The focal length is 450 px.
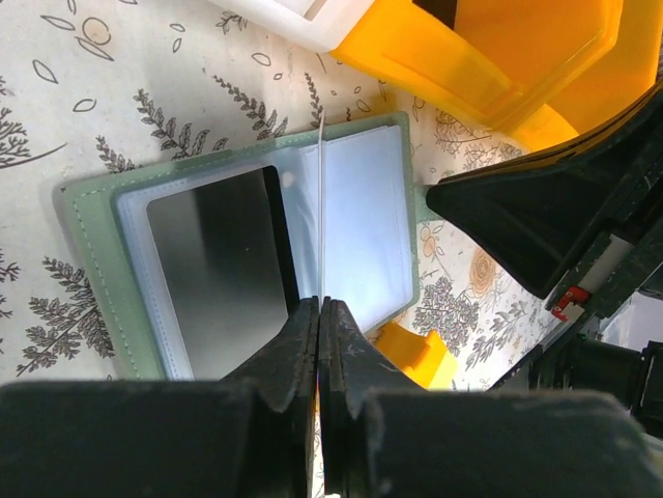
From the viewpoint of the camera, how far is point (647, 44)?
0.281m

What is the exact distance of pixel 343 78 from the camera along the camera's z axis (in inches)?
7.86

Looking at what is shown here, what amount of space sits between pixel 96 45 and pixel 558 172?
177 mm

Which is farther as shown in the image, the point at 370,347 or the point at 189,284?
the point at 189,284

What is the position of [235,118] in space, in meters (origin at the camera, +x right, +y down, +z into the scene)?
(-0.035, -0.048, 0.164)

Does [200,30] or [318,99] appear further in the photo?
[318,99]

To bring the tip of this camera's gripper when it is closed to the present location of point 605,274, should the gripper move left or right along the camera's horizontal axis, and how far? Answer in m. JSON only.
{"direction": "right", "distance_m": 0.114}

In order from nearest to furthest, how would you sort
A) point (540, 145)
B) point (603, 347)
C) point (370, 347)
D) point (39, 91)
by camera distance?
point (370, 347) < point (39, 91) < point (540, 145) < point (603, 347)

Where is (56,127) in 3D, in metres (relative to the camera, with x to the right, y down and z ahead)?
(-0.077, -0.034, 0.124)

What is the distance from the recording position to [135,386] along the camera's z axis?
3.3cm

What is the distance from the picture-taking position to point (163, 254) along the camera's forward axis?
0.147 meters

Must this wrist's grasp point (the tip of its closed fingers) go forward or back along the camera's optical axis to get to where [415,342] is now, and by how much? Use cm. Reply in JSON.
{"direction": "forward", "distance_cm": 8.2}

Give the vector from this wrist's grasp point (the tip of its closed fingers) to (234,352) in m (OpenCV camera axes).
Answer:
(-0.034, 0.019, 0.020)

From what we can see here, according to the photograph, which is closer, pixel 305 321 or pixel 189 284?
pixel 305 321

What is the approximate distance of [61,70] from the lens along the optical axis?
0.123 metres

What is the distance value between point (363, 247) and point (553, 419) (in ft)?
0.586

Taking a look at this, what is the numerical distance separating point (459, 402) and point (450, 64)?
0.589ft

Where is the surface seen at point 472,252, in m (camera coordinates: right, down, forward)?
(0.098, 0.003, 0.310)

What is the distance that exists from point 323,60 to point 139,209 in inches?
3.99

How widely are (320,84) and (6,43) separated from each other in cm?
11.2

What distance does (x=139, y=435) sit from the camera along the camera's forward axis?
3.0cm

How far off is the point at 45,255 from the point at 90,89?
0.050 m

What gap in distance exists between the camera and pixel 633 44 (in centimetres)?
28.7

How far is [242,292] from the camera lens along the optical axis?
169 mm

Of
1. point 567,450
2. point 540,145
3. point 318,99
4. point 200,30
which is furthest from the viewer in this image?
point 540,145

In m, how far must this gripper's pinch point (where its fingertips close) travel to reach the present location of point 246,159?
0.063

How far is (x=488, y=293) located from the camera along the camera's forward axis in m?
0.337
